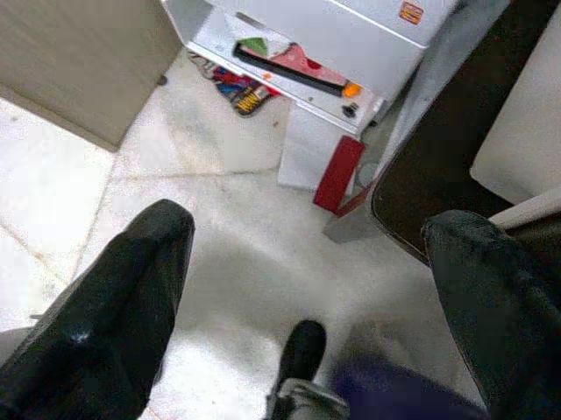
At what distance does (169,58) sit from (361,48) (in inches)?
18.12

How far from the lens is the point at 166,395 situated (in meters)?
0.62

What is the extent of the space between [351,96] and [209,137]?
27.4 centimetres

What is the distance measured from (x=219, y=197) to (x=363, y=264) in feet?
0.96

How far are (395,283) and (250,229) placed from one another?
27.9cm

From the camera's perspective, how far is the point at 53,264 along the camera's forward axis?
2.164 feet

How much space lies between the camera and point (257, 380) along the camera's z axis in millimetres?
624

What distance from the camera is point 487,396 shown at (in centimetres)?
7.5

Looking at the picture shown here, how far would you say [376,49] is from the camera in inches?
14.85

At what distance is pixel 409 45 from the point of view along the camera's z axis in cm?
34.4

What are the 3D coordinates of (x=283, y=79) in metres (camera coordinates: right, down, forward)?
(0.002, -0.225, 0.627)

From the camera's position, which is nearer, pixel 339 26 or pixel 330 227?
pixel 339 26

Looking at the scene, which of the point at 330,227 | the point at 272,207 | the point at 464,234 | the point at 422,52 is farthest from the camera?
the point at 272,207

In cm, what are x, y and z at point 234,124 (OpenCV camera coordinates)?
(-9.1, -15.8, 68.4)

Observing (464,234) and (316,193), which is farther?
(316,193)

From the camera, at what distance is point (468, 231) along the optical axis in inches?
3.28

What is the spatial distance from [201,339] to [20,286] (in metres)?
0.35

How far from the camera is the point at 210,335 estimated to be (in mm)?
635

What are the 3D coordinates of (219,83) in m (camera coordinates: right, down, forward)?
(-0.118, -0.233, 0.673)

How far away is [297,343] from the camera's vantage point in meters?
0.61

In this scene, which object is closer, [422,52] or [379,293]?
[422,52]

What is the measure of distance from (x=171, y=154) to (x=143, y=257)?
2.128ft

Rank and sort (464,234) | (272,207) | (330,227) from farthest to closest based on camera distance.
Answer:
(272,207) > (330,227) > (464,234)
